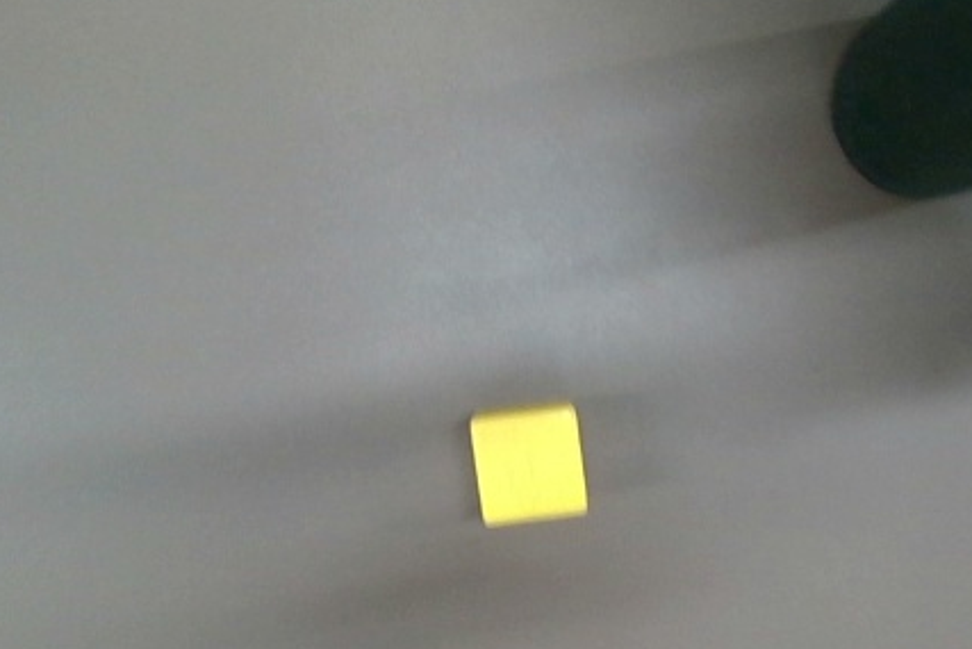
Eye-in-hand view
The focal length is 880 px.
Q1. How wide is the yellow block at (526, 449) from the gripper's point of view?
A1. That'd be about 50 mm.

